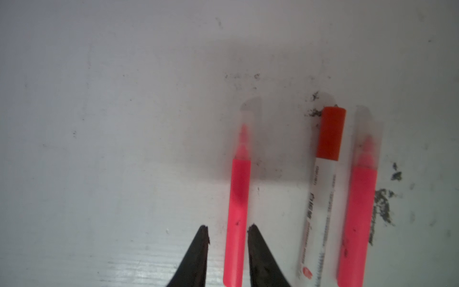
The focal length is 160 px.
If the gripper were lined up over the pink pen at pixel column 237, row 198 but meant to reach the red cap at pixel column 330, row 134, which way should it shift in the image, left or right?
right
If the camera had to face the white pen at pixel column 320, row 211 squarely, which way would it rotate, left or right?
right
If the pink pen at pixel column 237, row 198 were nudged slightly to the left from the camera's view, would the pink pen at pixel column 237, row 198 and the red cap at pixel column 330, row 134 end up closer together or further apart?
further apart
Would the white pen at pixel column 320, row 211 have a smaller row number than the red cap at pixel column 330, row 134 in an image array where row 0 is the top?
no
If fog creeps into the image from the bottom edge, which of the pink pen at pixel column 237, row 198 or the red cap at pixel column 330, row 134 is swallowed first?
the pink pen
